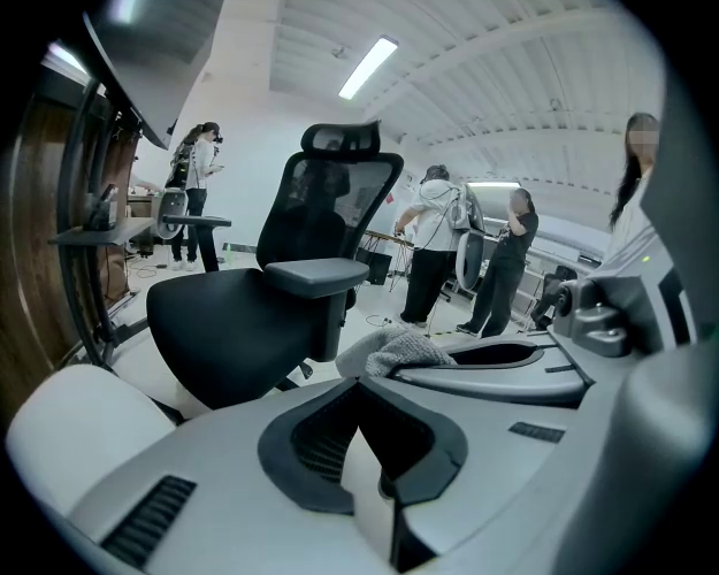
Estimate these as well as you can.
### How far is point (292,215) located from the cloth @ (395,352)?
Approx. 68.0 cm.

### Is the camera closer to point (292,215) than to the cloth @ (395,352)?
No.

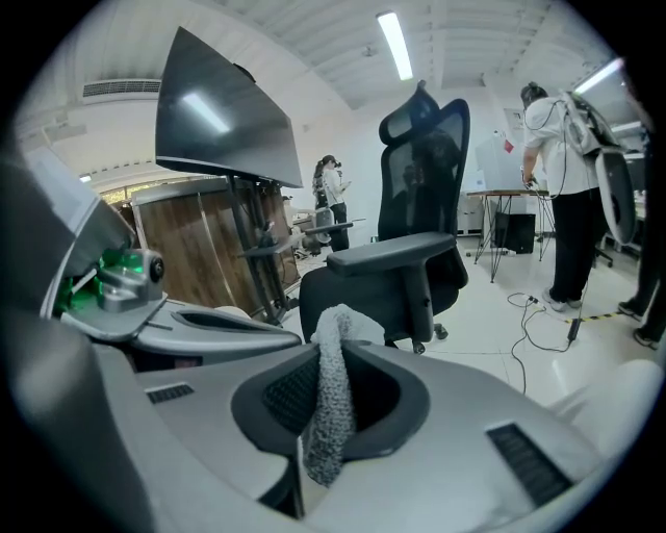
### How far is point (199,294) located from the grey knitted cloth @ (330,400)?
Approx. 97.8 cm.

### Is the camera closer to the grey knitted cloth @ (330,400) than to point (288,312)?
Yes.

